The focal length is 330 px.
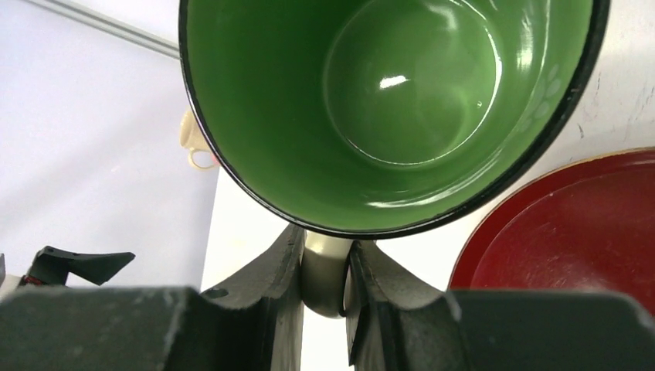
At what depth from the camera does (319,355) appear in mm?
487

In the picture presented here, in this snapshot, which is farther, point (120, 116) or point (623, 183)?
point (120, 116)

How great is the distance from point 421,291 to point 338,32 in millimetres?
114

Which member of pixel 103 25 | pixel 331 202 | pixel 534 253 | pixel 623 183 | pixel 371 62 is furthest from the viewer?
pixel 103 25

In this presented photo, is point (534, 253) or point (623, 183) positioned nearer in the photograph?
point (623, 183)

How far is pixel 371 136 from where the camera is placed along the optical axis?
0.461 feet

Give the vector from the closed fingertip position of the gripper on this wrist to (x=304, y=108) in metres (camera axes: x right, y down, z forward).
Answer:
(-0.007, -0.050, -0.011)

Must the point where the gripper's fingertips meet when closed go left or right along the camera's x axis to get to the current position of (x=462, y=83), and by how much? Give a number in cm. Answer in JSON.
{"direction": "right", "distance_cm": 5.4}

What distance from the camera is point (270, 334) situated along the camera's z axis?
63 millimetres

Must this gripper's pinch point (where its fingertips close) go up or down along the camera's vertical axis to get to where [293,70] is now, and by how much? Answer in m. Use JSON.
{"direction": "up", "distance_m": 0.065}

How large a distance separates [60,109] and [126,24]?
10.06 inches

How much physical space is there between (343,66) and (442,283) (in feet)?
0.952

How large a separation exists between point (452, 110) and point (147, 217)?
0.915 m

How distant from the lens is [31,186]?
2.400 ft

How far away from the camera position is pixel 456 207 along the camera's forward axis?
0.252 ft

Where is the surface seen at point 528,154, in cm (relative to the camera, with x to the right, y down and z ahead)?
(4.4, -0.7, 7.0)

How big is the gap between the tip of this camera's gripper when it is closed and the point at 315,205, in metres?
0.047

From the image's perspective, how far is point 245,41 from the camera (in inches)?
4.70

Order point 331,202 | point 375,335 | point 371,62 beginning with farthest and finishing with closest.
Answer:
point 371,62 → point 331,202 → point 375,335

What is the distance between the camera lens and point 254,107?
122 mm

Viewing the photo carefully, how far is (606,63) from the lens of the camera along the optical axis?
27.1cm

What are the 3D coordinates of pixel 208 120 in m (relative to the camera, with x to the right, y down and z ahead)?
(-0.036, -0.021, 0.105)

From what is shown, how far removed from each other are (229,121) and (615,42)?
0.329m

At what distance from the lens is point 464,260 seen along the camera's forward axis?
317mm

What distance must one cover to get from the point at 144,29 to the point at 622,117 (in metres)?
0.951

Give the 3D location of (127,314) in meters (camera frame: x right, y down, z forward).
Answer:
(-0.018, 0.012, 0.031)

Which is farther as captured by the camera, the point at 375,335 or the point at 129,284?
the point at 129,284
